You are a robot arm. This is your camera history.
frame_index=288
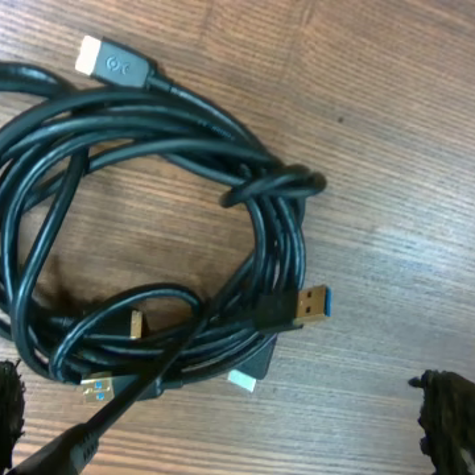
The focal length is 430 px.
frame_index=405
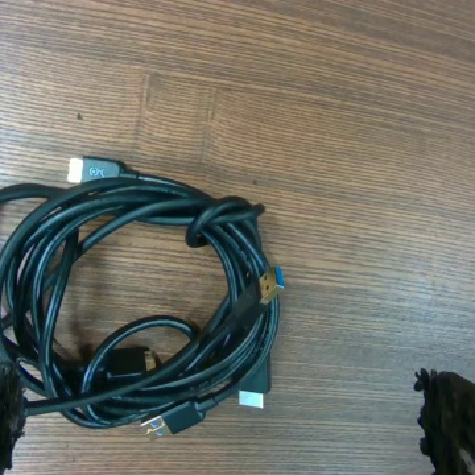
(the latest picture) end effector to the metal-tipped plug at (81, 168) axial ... 14.5 cm
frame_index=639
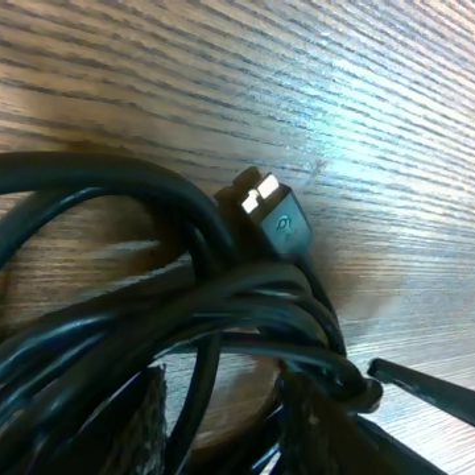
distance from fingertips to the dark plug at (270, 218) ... 4.3 cm
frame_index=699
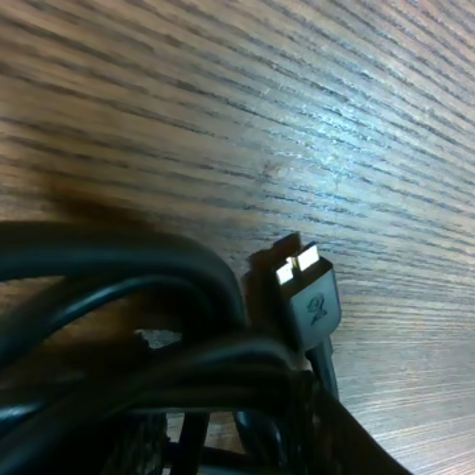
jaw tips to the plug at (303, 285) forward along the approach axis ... 1.0 cm
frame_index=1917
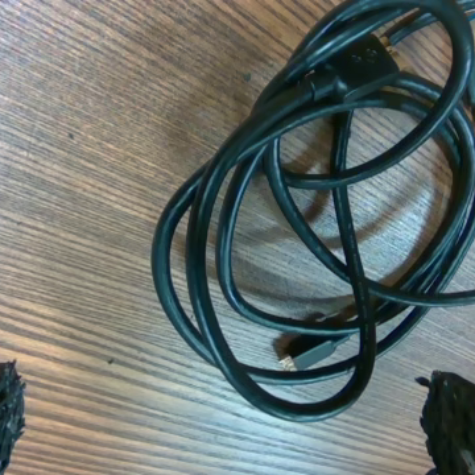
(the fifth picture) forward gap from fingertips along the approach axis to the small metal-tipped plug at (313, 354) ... 8.5 cm
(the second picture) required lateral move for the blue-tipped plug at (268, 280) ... Right
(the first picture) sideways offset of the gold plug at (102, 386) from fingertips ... Left: 5.3 cm
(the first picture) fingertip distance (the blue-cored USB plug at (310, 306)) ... 7.2 cm
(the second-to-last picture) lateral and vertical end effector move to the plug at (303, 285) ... Right: 1.7 cm, then up: 2.1 cm
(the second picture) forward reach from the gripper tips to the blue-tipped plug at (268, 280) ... 10.8 cm
